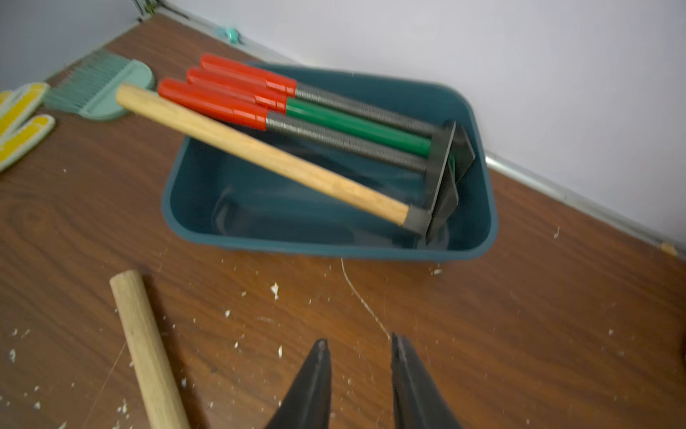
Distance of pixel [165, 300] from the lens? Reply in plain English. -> The camera is 27.2 cm from pixel [165, 300].
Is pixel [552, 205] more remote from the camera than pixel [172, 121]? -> yes
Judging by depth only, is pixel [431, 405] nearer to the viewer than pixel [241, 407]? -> yes
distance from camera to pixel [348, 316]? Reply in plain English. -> Roughly 27.7 cm from the viewpoint.
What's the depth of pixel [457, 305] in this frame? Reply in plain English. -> 29.1 cm, roughly.
